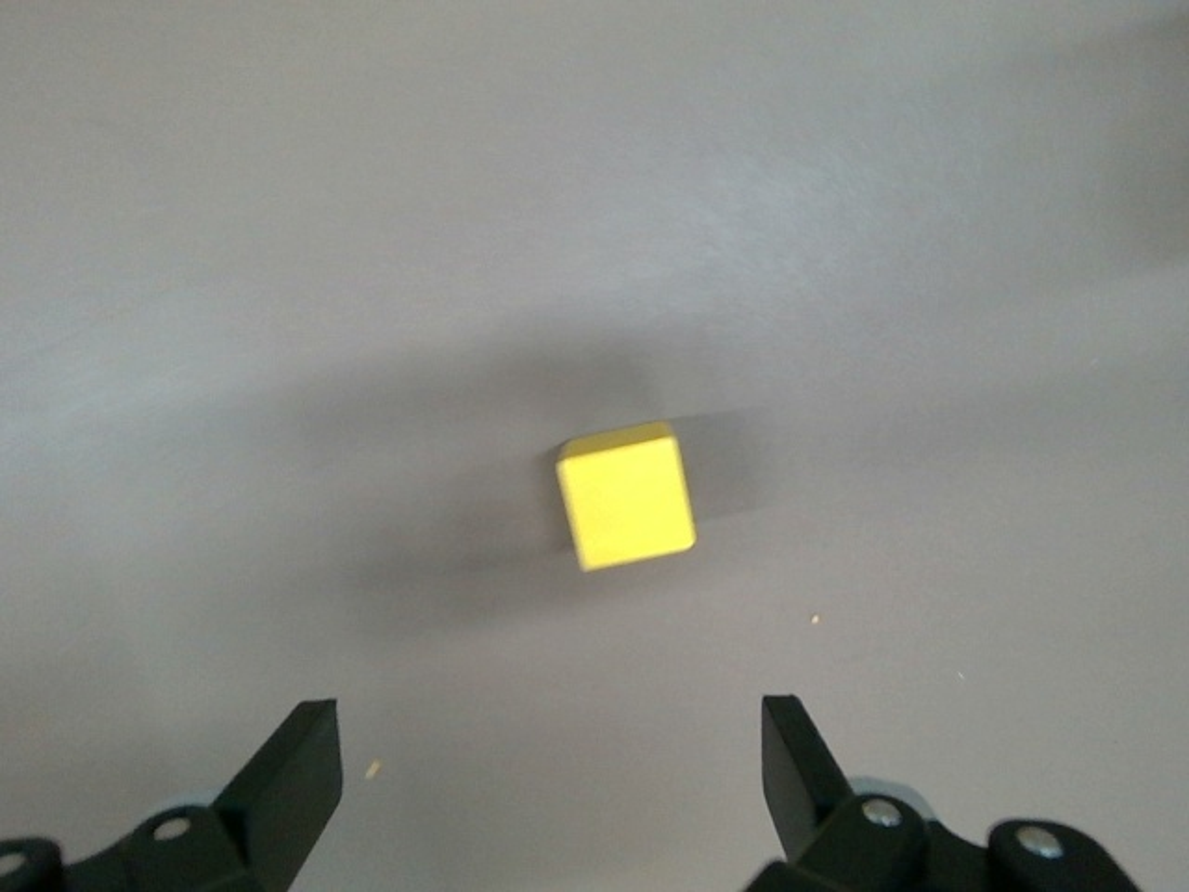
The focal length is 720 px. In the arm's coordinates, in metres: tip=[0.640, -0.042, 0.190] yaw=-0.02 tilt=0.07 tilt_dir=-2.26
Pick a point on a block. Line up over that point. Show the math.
Block: pixel (625, 495)
Going straight down, the gripper lands at: (585, 530)
Error right in the picture ~ 0.017 m
Error up in the picture ~ 0.015 m
Picture right, in the arm's axes = (cos(yaw), sin(yaw)) = (cos(-0.02), sin(-0.02)) = (1.000, -0.020)
Picture up, in the arm's axes = (-sin(yaw), cos(yaw)) = (0.020, 1.000)
Move = error right * picture right + error up * picture up = 0.017 * (1.000, -0.020) + 0.015 * (0.020, 1.000) = (0.017, 0.015) m
Goal = tip + move = (0.640, -0.042) + (0.017, 0.015) = (0.657, -0.027) m
Length of the move = sqrt(0.017**2 + 0.015**2) = 0.023 m
Lined up before the move (within 0.02 m)? 0.023 >= 0.02, so no
